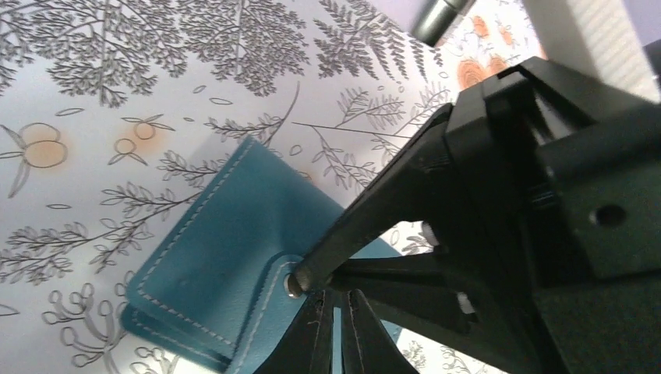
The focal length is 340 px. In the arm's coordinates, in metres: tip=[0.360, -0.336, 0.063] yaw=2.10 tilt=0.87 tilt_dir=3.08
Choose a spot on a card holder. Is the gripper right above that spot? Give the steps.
Card holder: pixel (212, 308)
Where the gripper would land: (282, 299)
Error right in the image ≈ -0.025 m
Error up in the image ≈ -0.001 m
Image right, in the arm's axes = (cos(yaw), sin(yaw)) = (cos(2.10), sin(2.10)) = (-0.505, 0.863)
Image up, in the arm's axes = (-sin(yaw), cos(yaw)) = (-0.863, -0.505)
Move = error right · image right + error up · image up = -0.025 · (-0.505, 0.863) + (-0.001) · (-0.863, -0.505) = (0.013, -0.021) m
Goal = tip + move = (0.360, -0.336) + (0.013, -0.021) = (0.373, -0.357) m
Distance to move = √(0.013² + (-0.021)²) = 0.025 m
Lined up (within 0.02 m)? 0.025 ≥ 0.02, so no
